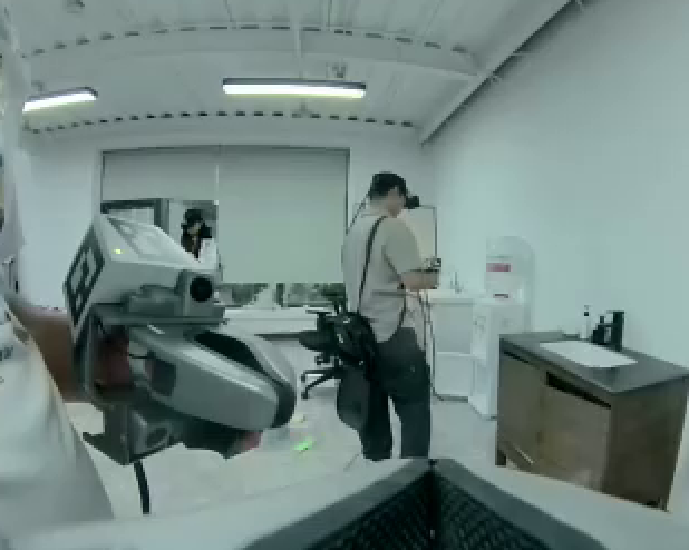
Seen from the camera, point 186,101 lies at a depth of 3.737 meters.
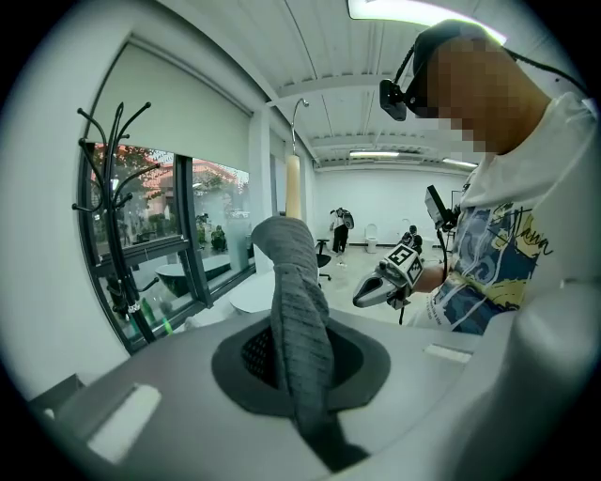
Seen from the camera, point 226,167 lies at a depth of 1.321 meters.
